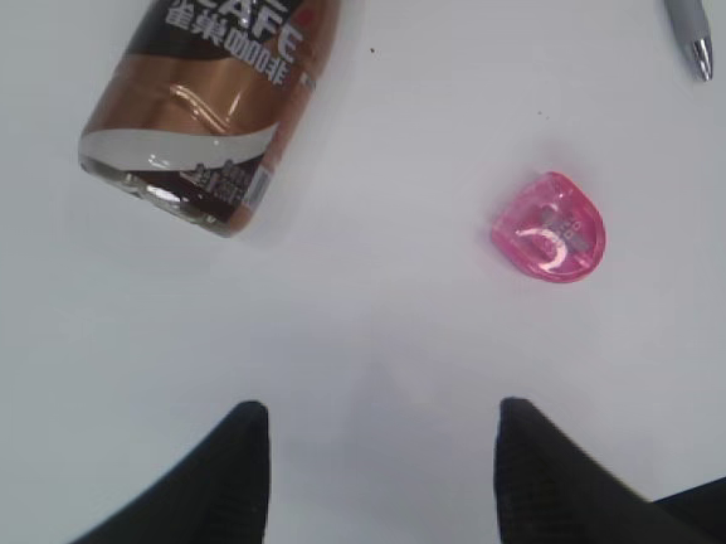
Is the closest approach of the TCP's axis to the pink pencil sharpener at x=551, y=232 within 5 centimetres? no
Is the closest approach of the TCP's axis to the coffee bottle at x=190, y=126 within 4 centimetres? no
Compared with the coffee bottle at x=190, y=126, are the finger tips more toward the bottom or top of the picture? bottom
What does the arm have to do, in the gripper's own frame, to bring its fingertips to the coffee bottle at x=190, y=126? left 5.5 centimetres, up 5.0 centimetres, forward 8.2 centimetres
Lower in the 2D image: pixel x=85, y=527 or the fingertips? pixel x=85, y=527
